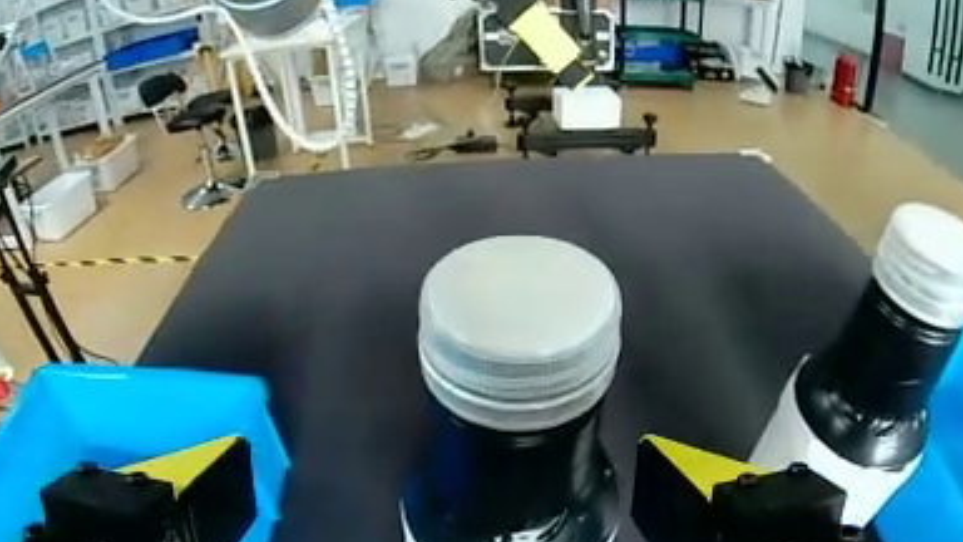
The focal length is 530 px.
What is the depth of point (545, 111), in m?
2.790
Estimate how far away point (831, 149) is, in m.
2.656
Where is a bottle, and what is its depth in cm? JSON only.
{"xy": [851, 420], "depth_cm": 13.1}
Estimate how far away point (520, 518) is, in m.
0.111
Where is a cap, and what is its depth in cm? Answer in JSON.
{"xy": [522, 307], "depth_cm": 9.7}
